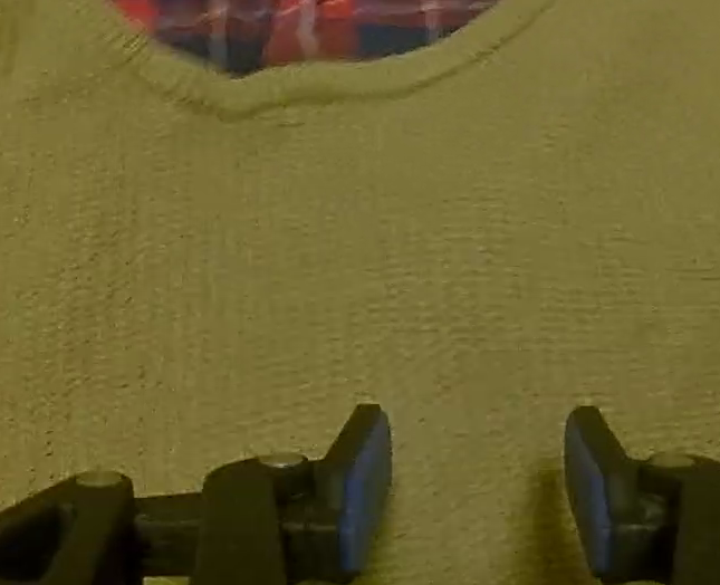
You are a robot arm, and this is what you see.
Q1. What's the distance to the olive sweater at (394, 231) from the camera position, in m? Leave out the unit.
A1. 0.222

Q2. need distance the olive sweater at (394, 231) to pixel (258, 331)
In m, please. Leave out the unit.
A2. 0.045

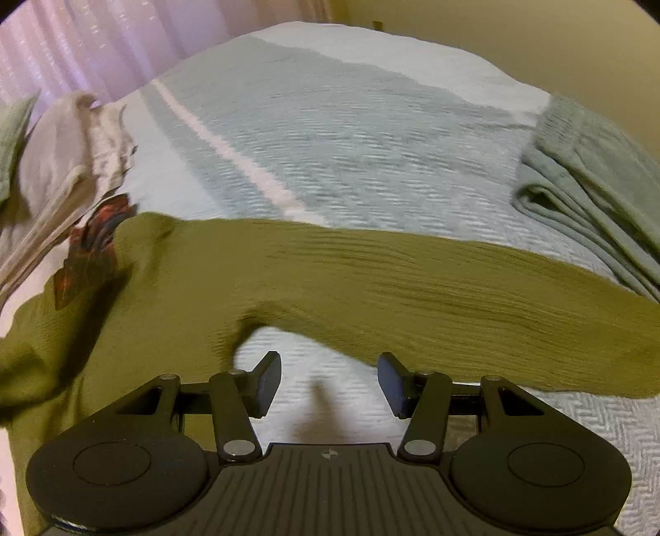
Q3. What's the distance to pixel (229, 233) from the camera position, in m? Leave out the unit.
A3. 0.299

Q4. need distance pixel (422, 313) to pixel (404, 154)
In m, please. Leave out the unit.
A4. 0.196

